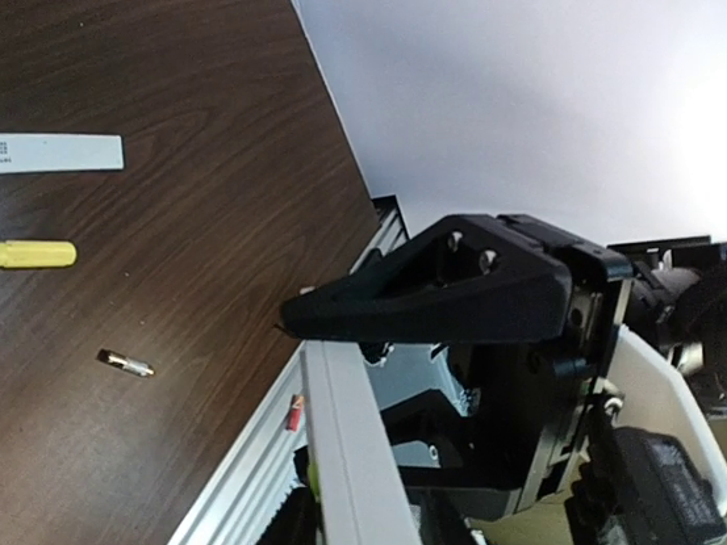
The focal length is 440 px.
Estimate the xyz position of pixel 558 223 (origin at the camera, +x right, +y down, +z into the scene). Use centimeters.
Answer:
(31.9, -8.0, 67.7)

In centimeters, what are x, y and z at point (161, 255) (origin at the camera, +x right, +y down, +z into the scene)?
(-17.6, -1.5, 35.8)

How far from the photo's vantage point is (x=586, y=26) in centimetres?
49.0

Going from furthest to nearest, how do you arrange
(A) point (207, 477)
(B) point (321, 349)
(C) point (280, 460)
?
1. (C) point (280, 460)
2. (A) point (207, 477)
3. (B) point (321, 349)

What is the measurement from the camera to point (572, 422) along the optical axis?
5.19 inches

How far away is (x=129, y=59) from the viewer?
330 millimetres

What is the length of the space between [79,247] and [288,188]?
27.7cm

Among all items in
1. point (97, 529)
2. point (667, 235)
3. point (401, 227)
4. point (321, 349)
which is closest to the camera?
point (321, 349)

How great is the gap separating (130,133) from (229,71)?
0.16 metres

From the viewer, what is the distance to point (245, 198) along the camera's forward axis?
1.497ft

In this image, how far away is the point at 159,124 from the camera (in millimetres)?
361

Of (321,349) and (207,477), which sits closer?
(321,349)

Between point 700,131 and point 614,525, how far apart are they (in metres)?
0.66

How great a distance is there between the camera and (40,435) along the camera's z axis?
0.24 m

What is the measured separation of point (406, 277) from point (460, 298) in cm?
3.1

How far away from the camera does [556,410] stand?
0.13m

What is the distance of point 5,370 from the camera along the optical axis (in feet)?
0.74

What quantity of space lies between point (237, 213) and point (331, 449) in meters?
0.40

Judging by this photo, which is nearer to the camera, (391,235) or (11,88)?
(11,88)

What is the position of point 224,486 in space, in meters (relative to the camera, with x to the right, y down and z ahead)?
(-0.136, 0.208, 0.383)

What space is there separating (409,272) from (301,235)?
407 mm

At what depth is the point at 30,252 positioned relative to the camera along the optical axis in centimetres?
23.9

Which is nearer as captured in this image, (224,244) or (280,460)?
(224,244)
